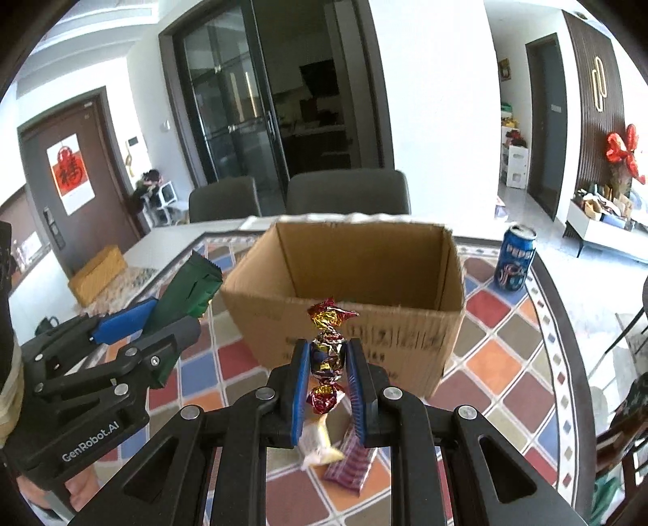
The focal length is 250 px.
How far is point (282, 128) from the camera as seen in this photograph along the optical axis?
3.172 m

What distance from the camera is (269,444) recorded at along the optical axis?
0.062 m

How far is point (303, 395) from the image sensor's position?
81 mm

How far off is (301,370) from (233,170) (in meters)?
1.959

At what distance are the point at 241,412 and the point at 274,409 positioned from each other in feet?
0.037

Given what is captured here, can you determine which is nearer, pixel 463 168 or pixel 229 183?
pixel 229 183

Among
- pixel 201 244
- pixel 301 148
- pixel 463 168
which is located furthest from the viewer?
pixel 301 148

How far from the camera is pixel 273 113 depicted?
4.288 ft

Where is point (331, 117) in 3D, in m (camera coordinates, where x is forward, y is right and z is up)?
(2.928, 0.056, 2.220)

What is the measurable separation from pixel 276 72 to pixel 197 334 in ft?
12.854

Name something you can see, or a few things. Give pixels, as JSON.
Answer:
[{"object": "red bow", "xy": [623, 154]}, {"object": "red poster", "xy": [68, 174]}]

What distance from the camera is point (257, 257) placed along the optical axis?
0.990 feet

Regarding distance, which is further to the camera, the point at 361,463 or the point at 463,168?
the point at 463,168

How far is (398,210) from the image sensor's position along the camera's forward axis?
2.123 ft

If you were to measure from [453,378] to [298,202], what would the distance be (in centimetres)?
63.8

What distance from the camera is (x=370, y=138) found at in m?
1.326

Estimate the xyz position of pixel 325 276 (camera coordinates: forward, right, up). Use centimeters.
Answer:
(36.9, -0.4, 0.4)

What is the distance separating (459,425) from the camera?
58mm
